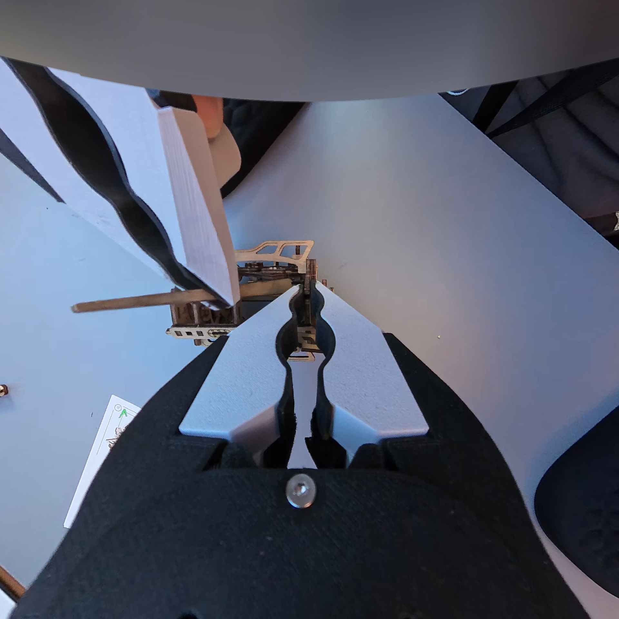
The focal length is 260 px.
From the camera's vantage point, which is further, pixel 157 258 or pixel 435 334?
pixel 435 334

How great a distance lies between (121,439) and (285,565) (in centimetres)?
4.8

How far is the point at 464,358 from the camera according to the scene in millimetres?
207

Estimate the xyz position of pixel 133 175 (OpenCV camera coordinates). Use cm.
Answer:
(-5.3, -4.0, 7.8)

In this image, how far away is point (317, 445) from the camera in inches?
8.71

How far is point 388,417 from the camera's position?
0.220 feet

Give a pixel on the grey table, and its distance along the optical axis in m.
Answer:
[418, 234], 0.203 m

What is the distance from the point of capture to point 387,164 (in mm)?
201

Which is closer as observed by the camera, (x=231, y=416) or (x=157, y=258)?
(x=231, y=416)

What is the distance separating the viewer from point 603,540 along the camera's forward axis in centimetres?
18.7

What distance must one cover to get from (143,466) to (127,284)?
0.214m

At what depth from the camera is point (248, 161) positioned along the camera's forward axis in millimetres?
200

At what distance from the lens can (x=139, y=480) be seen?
56 mm

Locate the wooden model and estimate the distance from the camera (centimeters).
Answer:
(268,268), 15.0 centimeters

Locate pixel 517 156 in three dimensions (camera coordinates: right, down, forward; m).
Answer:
(0.173, -0.127, 0.216)

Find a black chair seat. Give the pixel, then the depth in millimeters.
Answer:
(583, 502), 187 millimeters

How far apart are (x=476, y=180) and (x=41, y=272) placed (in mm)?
372

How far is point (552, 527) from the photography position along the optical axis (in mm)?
198

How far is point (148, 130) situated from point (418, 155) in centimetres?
19.4

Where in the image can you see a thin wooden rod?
[134,302]

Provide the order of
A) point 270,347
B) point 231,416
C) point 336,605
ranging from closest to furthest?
point 336,605 < point 231,416 < point 270,347
